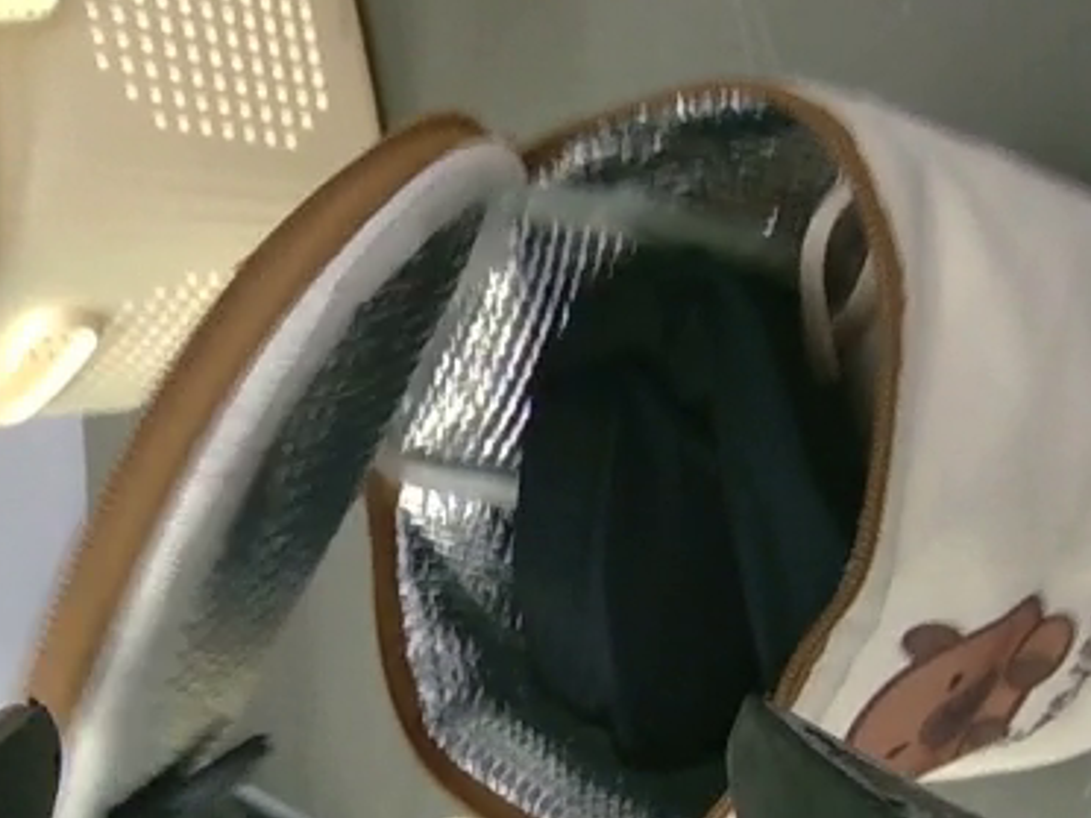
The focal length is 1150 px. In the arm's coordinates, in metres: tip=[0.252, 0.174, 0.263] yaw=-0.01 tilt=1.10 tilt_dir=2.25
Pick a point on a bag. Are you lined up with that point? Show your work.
Bag: at (1063, 538)
Where the gripper would land, going straight down: (800, 647)
Offset right in the picture: about 0.018 m
Offset up in the picture: about 0.018 m
Picture right, in the arm's axes = (cos(yaw), sin(yaw)) = (cos(-0.01), sin(-0.01)) = (1.000, -0.010)
Picture up, in the arm's axes = (-sin(yaw), cos(yaw)) = (0.010, 1.000)
Move = offset right * picture right + offset up * picture up = 0.018 * (1.000, -0.010) + 0.018 * (0.010, 1.000) = (0.018, 0.018) m
Target = tip + move = (0.252, 0.174) + (0.018, 0.018) = (0.270, 0.192) m
Distance to move = sqrt(0.018^2 + 0.018^2) = 0.025 m
Lined up (within 0.02 m)? 0.025 >= 0.02, so no
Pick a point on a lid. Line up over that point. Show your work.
Lid: at (250, 455)
Where the gripper would land, going straight down: (800, 647)
Offset right in the picture: about -0.036 m
Offset up in the picture: about 0.034 m
Picture right, in the arm's axes = (cos(yaw), sin(yaw)) = (cos(-0.01), sin(-0.01)) = (1.000, -0.010)
Picture up, in the arm's axes = (-sin(yaw), cos(yaw)) = (0.010, 1.000)
Move = offset right * picture right + offset up * picture up = -0.036 * (1.000, -0.010) + 0.034 * (0.010, 1.000) = (-0.036, 0.034) m
Target = tip + move = (0.252, 0.174) + (-0.036, 0.034) = (0.216, 0.208) m
Distance to move = sqrt((-0.036)^2 + 0.034^2) = 0.050 m
Lined up before moving (within 0.02 m)? 0.050 >= 0.02, so no
